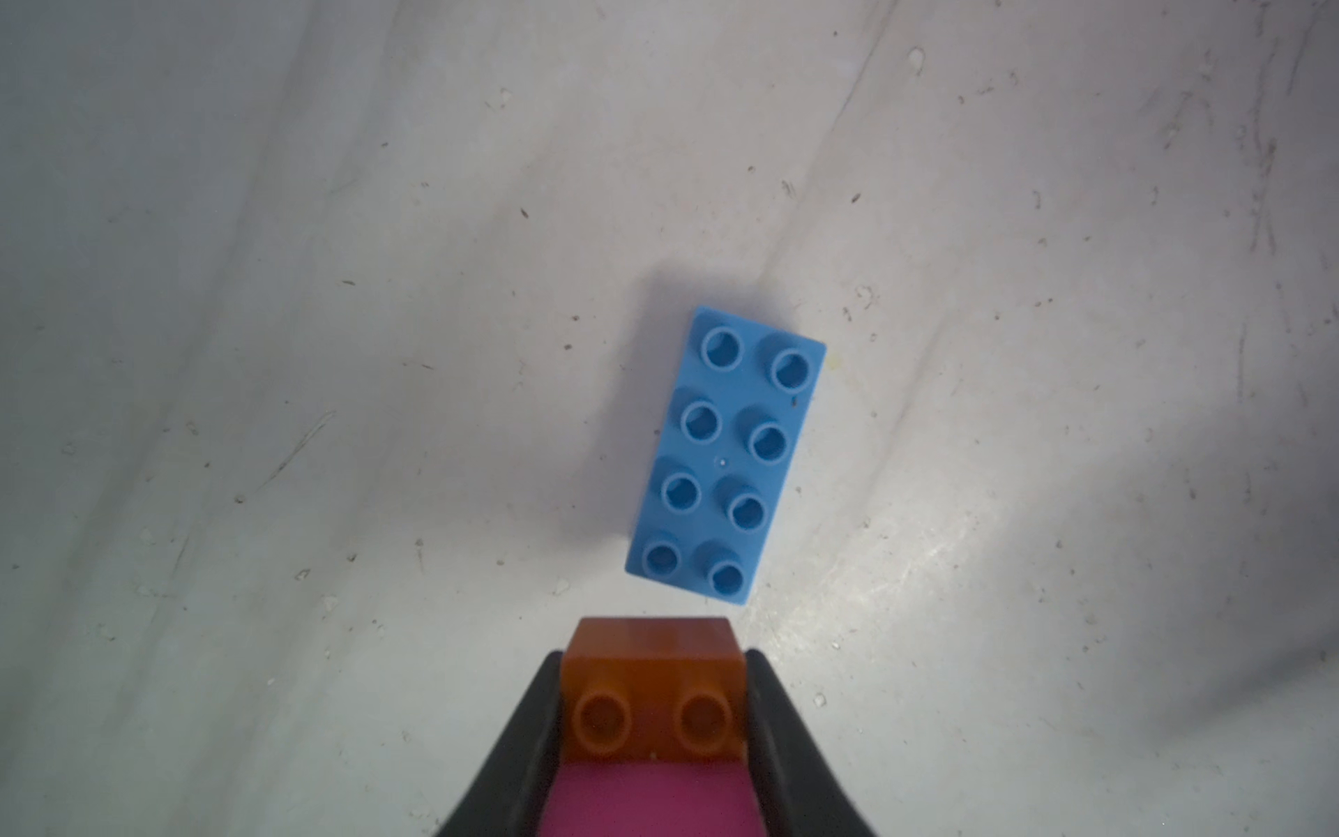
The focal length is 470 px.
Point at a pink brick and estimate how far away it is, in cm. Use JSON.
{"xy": [651, 799], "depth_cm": 7.1}
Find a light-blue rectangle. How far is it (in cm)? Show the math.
Location: (726, 453)
Opposite edges: (686, 589), (762, 324)
Apparent size = sqrt((762 - 686)^2 + (589 - 324)^2) = 276 px
Physical size: about 6.2 cm
Depth = focal length * physical size / apparent size = 470 * 6.2 / 276 = 10.6 cm
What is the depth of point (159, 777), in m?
0.149
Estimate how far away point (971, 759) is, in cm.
14.3
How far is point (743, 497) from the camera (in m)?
0.108
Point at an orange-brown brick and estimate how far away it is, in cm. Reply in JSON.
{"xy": [651, 690], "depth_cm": 7.8}
